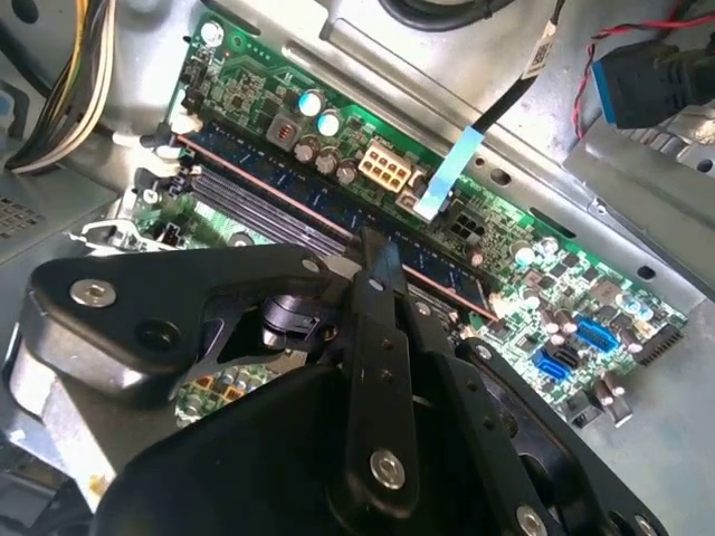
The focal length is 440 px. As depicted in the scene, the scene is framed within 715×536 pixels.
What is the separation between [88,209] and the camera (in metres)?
0.184

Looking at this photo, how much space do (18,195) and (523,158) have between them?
0.668ft

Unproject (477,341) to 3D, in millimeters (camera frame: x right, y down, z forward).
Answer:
(34, 21, 126)

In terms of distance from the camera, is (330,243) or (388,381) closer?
(388,381)

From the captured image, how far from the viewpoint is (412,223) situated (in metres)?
0.189

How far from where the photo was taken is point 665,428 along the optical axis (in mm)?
192

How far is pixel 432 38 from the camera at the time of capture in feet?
0.556

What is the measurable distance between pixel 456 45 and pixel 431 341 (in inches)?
4.83

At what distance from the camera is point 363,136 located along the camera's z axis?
0.568ft

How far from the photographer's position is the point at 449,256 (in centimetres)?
19.0

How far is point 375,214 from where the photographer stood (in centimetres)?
18.0

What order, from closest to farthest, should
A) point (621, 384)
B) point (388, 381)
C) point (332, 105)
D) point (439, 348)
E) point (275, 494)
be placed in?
point (275, 494)
point (388, 381)
point (439, 348)
point (332, 105)
point (621, 384)

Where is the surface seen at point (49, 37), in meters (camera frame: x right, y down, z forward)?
(-0.123, -0.092, 0.175)

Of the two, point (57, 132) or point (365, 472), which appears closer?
point (365, 472)

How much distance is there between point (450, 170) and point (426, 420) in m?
0.103

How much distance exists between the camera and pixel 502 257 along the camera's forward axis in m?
0.195

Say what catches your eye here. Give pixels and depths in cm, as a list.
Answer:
- ram (280, 180): 16.3 cm

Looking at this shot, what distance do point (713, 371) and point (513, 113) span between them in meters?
0.138
